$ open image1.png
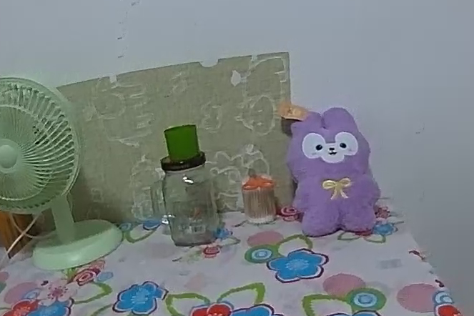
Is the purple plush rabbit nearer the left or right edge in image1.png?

right

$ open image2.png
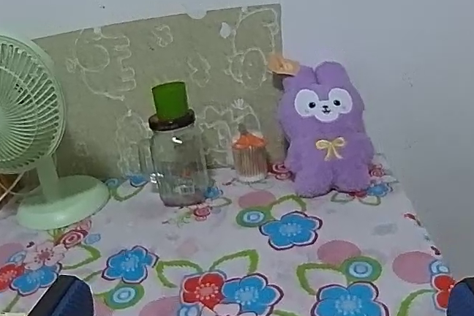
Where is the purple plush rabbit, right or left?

right

